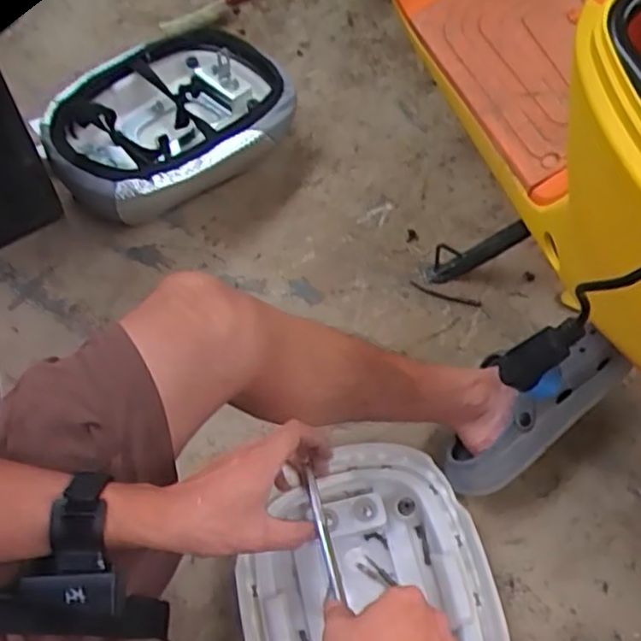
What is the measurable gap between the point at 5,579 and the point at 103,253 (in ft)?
1.806

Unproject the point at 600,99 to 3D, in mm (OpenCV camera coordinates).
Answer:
(175, -138, 420)

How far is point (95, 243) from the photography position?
37.55 inches

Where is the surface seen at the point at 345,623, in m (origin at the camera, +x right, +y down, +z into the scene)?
(0.016, 0.191, 0.424)

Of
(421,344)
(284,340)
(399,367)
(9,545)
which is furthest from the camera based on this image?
(421,344)

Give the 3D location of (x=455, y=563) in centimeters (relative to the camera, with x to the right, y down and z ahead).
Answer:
(15.2, 27.2, 75.3)

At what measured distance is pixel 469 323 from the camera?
2.996 feet

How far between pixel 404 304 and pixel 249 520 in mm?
506

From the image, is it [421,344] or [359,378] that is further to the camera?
[421,344]

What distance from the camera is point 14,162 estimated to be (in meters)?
0.852

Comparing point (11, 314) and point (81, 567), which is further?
point (11, 314)

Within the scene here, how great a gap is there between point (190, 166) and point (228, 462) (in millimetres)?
489

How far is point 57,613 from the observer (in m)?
0.469

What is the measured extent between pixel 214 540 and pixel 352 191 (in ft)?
2.178

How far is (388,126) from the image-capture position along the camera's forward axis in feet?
3.535

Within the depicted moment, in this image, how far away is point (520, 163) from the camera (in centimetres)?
74.7

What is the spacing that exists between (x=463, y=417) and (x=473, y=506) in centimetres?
11.8

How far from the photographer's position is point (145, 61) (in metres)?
0.983

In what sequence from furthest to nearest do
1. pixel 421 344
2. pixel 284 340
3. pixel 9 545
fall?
pixel 421 344 > pixel 284 340 > pixel 9 545

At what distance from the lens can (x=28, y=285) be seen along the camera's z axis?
923 mm

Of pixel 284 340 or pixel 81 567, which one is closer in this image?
pixel 81 567

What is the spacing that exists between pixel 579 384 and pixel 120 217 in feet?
2.051

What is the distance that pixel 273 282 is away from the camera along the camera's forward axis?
0.934 m
